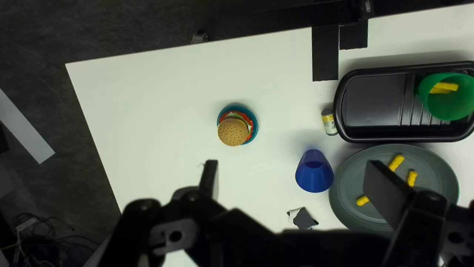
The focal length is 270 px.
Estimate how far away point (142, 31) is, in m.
1.50
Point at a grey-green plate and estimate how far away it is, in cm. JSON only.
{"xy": [361, 218], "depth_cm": 66.1}
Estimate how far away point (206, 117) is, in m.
0.67
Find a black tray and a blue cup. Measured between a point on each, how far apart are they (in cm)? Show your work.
Black tray: at (380, 112), depth ≈ 55.9 cm
Blue cup: at (315, 174), depth ≈ 56.8 cm
Gap in the image plane ≈ 18.5 cm
Depth gap = 56.8 - 55.9 = 0.9 cm
Straight-line distance = √(gap in the image plane² + depth gap²) = √(18.5² + 0.9²) = 18.5 cm
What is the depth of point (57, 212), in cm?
231.5
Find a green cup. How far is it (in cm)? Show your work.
Location: (450, 106)
Edge pixels: (445, 72), (445, 120)
Size in the image = 120 - 72 = 48 px
Physical size ≈ 8.0 cm
Depth = focal length · physical size / size in the image = 270 · 8.0 / 48 = 45.0 cm
